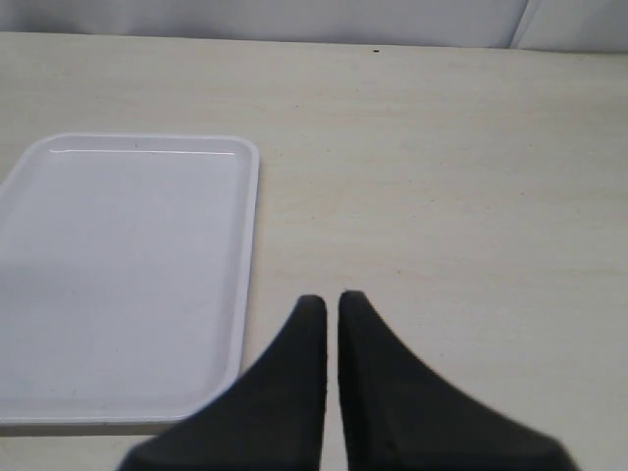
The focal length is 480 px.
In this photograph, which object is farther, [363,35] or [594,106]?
[363,35]

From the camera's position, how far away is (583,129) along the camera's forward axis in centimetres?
50.9

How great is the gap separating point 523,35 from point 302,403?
679 mm

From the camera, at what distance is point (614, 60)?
24.93 inches

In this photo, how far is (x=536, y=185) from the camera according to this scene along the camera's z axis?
438 millimetres

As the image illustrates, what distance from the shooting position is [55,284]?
0.334 meters

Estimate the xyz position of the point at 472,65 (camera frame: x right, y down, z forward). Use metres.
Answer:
(0.199, -0.186, 0.606)

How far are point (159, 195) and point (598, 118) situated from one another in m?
0.461

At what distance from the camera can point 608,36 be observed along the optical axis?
0.633m

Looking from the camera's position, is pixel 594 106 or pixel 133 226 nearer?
pixel 133 226

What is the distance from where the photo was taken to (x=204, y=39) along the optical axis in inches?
24.62

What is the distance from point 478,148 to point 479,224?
0.110m

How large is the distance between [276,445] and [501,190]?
41.5cm

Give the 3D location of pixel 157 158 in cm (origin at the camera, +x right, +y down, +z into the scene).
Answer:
(-14.0, -5.1, 43.9)

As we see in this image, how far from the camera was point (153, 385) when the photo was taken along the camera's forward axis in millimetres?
286

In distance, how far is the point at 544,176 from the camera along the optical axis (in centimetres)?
44.8

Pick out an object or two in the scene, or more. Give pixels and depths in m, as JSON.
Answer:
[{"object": "tray", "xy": [118, 275], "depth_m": 0.342}]

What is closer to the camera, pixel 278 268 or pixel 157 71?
pixel 278 268
